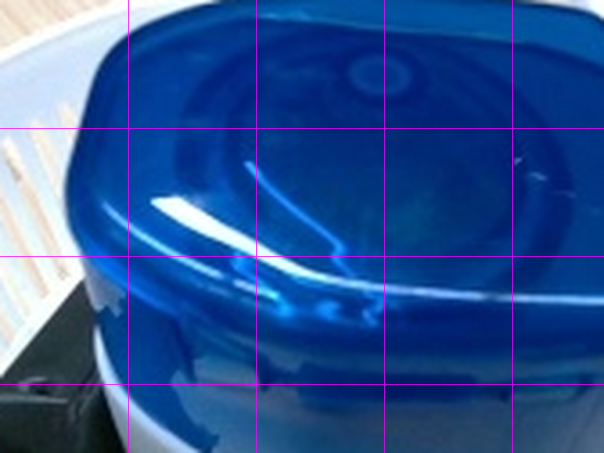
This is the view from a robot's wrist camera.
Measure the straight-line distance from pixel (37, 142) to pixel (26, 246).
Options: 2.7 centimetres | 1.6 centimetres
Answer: 2.7 centimetres
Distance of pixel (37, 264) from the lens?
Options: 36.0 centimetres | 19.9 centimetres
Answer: 19.9 centimetres
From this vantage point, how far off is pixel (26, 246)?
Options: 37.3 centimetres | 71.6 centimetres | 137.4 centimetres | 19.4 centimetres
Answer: 19.4 centimetres
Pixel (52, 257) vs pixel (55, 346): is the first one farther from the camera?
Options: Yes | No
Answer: Yes
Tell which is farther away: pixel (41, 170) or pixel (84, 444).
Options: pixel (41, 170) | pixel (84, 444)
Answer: pixel (41, 170)
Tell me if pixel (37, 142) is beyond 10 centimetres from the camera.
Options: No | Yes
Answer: Yes
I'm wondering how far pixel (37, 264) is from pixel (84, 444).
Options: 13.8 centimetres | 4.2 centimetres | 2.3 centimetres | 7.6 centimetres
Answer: 13.8 centimetres
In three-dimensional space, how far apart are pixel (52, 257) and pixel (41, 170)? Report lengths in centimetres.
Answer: 2.5 centimetres
